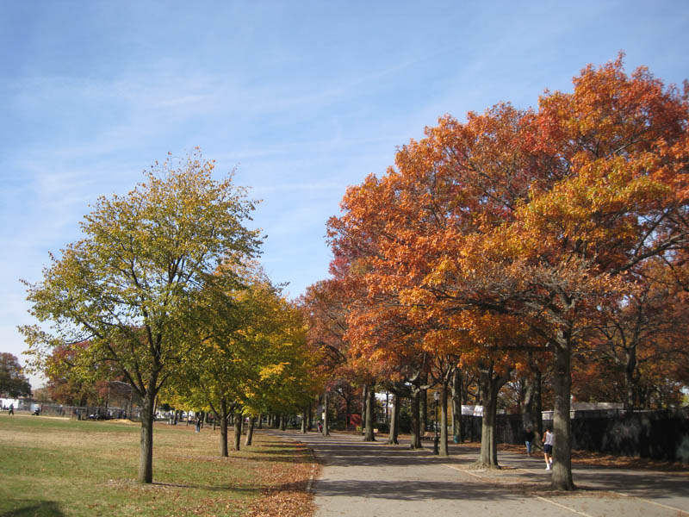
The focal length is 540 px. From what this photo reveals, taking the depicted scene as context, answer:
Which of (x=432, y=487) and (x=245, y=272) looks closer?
(x=432, y=487)

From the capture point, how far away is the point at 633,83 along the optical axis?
13758mm

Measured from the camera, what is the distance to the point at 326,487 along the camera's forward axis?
607 inches

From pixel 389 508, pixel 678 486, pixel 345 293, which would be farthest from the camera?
pixel 345 293

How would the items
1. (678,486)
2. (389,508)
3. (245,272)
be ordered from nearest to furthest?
1. (389,508)
2. (678,486)
3. (245,272)

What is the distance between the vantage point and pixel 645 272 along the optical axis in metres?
25.2

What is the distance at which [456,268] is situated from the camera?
12.8 metres

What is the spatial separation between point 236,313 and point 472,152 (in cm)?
828

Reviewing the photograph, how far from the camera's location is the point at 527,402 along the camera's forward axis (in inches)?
1377

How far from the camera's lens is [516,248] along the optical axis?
482 inches

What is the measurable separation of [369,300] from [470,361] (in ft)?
13.6

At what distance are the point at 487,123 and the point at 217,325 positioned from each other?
9682 mm

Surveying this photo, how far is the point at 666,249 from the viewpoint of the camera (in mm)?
14203

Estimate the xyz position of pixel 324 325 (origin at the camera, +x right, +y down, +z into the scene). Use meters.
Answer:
(-1.27, 4.19, 33.72)

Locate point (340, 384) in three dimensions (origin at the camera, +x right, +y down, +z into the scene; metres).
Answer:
(-0.34, 11.09, 47.16)

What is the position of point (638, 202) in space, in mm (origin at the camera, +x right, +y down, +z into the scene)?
(6551, -1237, 11953)

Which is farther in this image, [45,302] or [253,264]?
[253,264]

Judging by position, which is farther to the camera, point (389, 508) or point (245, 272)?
point (245, 272)

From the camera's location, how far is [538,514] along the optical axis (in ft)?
37.3

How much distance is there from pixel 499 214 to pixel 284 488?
10110mm

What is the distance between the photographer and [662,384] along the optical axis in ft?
142

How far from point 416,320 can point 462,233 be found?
3272mm

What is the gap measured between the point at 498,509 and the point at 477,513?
819 millimetres
